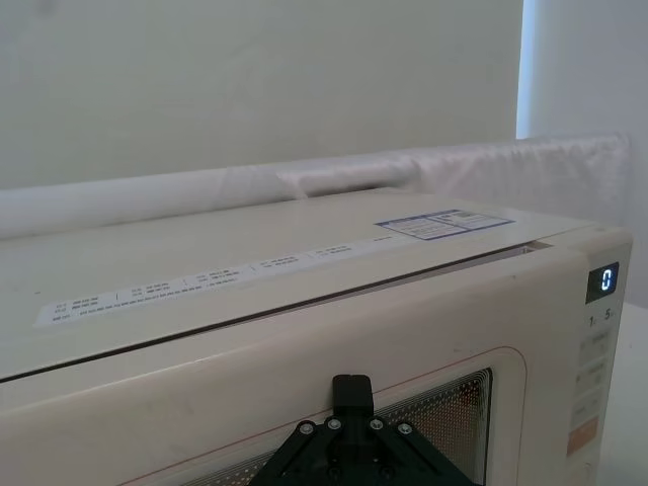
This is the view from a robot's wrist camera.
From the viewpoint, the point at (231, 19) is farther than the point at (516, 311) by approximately 11.4 in.
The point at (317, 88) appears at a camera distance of 23.2 in.
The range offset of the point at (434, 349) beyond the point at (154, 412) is 1.6 in.
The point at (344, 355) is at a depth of 6.9 in.
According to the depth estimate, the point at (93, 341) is 6.6 in from the camera.
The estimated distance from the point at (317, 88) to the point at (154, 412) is 20.7 in.
